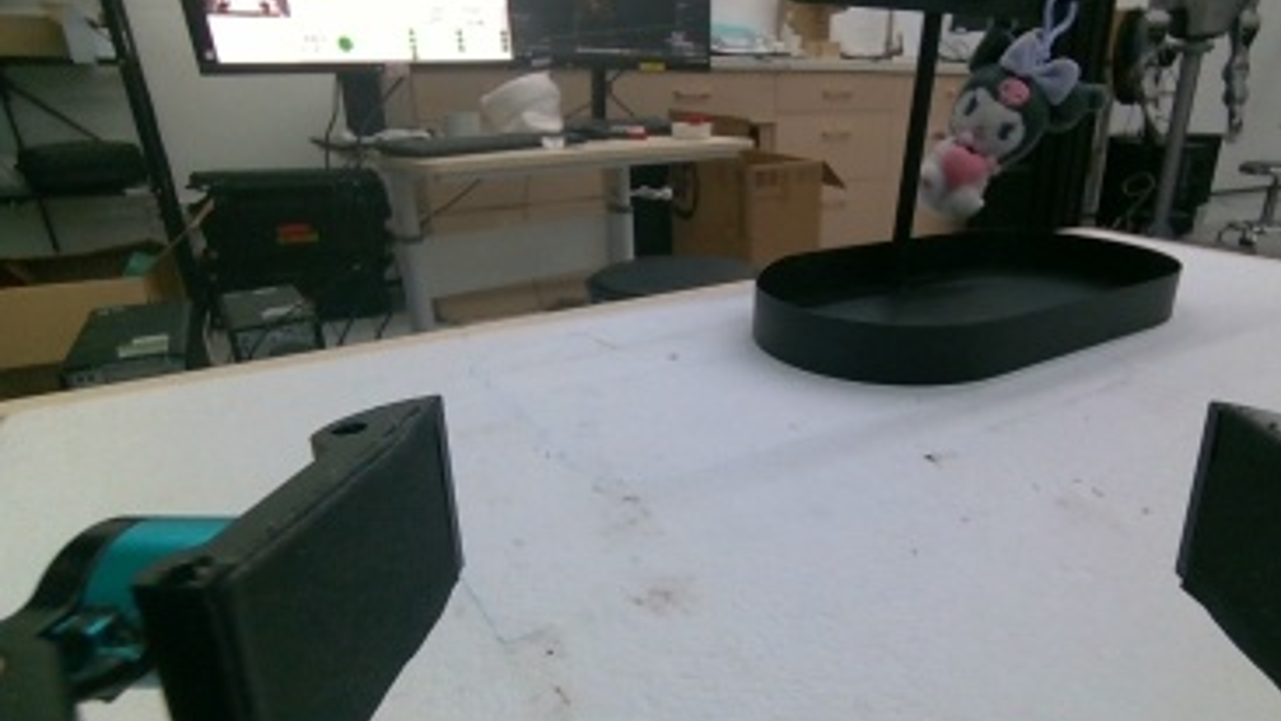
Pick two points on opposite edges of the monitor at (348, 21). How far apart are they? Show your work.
Physical size ≈ 58.1 cm
Edges: (187, 21), (505, 21)
Size in the image = 505 − 187 = 318 px
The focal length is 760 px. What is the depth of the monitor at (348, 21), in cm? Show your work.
Depth = focal length × physical size / size in the image = 760 × 58.1 / 318 = 138.9 cm
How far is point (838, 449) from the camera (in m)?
0.298
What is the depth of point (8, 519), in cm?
25.0
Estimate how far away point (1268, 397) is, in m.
0.348
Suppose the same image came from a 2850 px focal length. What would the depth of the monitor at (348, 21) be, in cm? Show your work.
Depth = focal length × physical size / size in the image = 2850 × 58.1 / 318 = 520.7 cm
